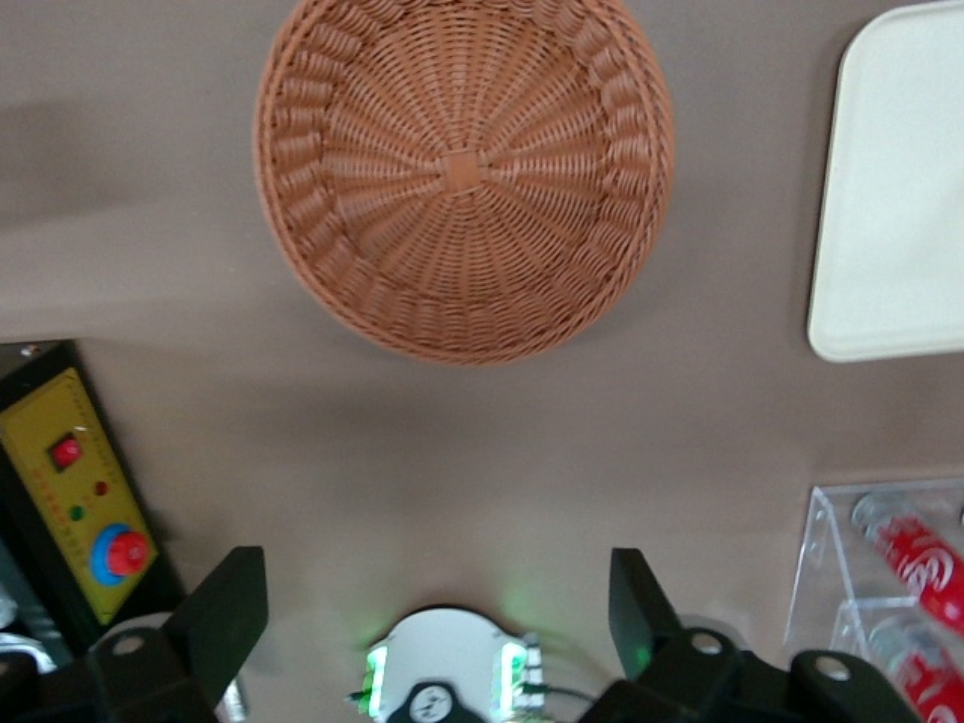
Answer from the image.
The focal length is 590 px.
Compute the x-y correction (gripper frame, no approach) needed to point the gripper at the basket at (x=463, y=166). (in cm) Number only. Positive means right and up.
-0.4, 15.8
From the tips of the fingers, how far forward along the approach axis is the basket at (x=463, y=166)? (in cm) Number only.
31.3
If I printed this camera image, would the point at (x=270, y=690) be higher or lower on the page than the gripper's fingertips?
lower
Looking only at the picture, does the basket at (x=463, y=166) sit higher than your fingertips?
yes
